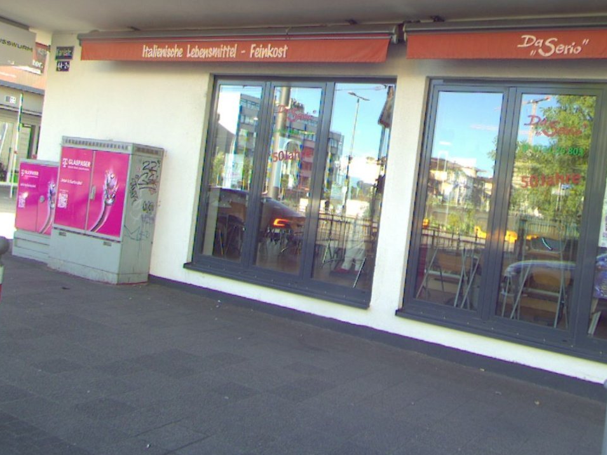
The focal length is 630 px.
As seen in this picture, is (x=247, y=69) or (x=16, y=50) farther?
(x=16, y=50)

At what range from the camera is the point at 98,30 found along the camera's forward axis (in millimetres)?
9170

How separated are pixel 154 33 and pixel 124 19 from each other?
0.43 metres

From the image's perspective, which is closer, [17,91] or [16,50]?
[16,50]

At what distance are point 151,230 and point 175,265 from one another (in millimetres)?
566

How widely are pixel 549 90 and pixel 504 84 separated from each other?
1.41 ft

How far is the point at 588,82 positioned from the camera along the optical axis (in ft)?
17.8

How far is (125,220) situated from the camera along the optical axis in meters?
8.05

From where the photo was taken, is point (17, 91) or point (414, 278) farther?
point (17, 91)

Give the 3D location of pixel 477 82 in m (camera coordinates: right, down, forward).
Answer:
(1.73, -1.38, 6.04)

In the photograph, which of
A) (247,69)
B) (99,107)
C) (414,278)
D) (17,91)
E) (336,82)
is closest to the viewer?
(414,278)

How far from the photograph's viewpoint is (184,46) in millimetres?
7746

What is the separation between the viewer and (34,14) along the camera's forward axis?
8797 mm

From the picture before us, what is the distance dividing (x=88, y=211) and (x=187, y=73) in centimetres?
214

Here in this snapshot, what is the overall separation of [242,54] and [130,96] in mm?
2355

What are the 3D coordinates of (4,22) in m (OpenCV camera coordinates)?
(-4.31, -2.88, 9.53)

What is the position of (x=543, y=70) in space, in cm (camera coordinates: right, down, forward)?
(224, -140, 561)

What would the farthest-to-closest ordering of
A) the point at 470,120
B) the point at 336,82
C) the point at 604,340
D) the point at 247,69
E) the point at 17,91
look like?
the point at 17,91 → the point at 470,120 → the point at 247,69 → the point at 336,82 → the point at 604,340

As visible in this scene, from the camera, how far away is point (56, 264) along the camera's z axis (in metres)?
8.76

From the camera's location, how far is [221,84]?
797 cm

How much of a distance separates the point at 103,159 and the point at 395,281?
419 centimetres

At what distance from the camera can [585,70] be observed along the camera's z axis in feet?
17.7

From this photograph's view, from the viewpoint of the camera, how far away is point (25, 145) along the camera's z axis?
1116 inches
